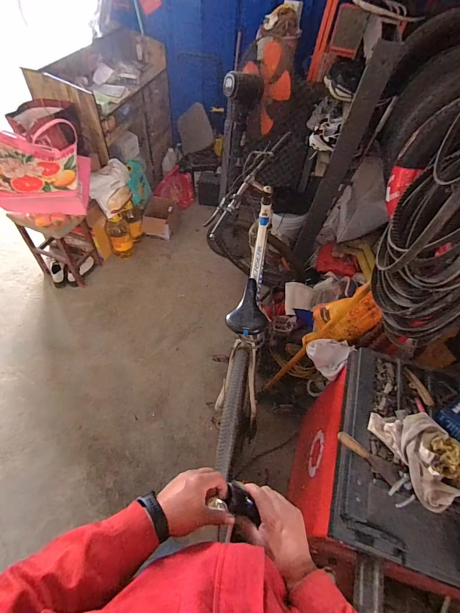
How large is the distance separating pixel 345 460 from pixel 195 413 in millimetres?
927

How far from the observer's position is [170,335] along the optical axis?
1.860 metres

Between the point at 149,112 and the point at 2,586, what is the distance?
8.139 ft

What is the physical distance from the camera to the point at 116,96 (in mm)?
1885

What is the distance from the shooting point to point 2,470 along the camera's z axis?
1.396m

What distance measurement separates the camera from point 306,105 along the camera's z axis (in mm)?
1845

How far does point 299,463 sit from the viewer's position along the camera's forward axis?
4.335 ft

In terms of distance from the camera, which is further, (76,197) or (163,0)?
(163,0)

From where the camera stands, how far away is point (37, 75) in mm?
1600

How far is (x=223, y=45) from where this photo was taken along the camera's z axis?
81.66 inches

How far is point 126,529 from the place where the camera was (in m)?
0.438

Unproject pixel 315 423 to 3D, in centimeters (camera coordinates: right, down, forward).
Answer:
(35.7, 48.8, 130.4)

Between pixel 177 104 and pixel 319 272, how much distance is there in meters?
1.723

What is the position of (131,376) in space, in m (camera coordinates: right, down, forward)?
(-0.537, 0.385, 1.706)

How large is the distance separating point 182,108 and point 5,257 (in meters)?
1.686

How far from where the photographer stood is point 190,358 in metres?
1.770

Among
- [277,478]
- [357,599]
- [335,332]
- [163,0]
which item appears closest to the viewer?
[357,599]

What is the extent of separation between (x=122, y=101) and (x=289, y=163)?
44.05 inches

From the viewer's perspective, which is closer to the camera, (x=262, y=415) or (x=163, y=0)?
(x=262, y=415)

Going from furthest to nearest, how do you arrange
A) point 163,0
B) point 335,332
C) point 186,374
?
point 163,0, point 186,374, point 335,332

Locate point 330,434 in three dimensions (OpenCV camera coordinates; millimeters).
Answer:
(337, 430, 1048)

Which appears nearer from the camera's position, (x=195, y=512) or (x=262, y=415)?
(x=195, y=512)

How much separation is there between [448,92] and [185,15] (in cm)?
185.2
